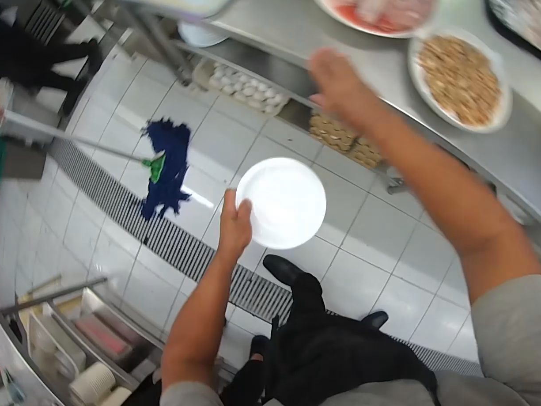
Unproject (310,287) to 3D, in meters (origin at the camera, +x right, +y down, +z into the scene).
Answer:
(0.167, 0.374, 1.157)

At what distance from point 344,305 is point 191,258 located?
79.0cm

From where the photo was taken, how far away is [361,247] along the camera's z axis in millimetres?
1245

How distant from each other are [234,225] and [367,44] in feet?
1.399

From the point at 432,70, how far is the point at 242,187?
1.430 feet

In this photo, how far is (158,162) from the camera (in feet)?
4.320

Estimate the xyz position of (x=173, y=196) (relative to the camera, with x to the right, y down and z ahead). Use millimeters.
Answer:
(-498, -28, 1321)

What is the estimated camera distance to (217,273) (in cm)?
46.1

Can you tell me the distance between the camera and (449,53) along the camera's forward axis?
1.244ft

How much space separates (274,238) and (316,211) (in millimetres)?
102

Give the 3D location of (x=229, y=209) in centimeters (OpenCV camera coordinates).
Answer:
(-8.0, 1.2, 52.8)

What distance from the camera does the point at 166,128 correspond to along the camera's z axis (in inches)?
53.04

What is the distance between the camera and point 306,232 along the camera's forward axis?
0.547 m

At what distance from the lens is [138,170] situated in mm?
1348

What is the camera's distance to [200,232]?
4.322ft

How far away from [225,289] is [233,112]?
1.060m

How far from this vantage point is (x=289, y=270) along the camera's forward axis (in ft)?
4.023
